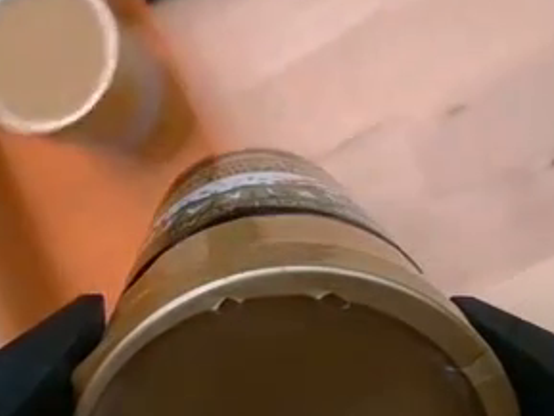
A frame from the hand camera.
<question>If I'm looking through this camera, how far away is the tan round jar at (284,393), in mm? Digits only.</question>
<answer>77</answer>
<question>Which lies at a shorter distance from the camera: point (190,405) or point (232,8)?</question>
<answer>point (190,405)</answer>
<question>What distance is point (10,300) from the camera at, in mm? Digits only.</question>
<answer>287</answer>
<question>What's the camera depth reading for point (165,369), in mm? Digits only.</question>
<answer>75</answer>
